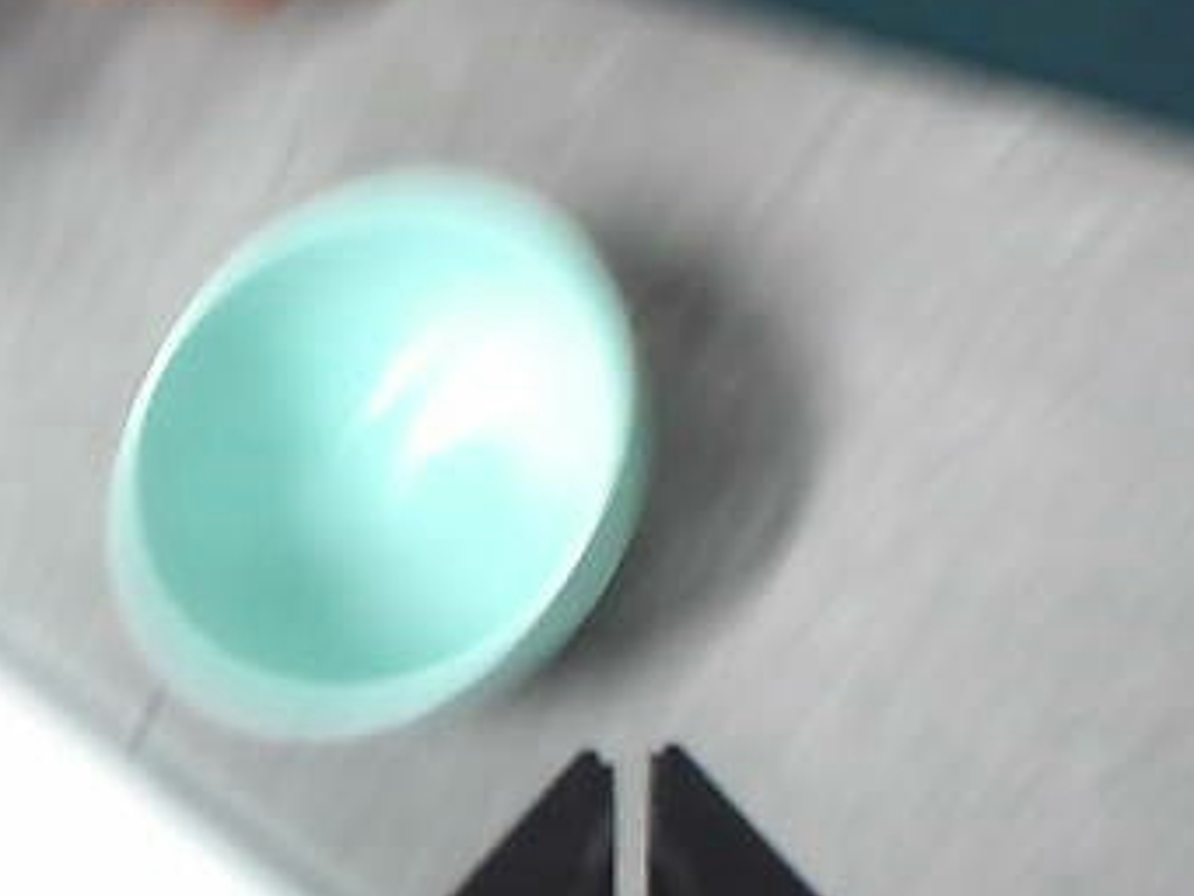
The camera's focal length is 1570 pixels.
Moving the teal bowl at pixel x=379, y=463 the least distance sideways to touch a side border, which border, left or right, would it touch?
A. right
B. left
B. left
If you guide a person facing the camera toward the teal bowl at pixel x=379, y=463 by clock directions, with 12 straight ahead, is it closer to 9 o'clock or 3 o'clock?
A. 3 o'clock
B. 9 o'clock
A. 3 o'clock
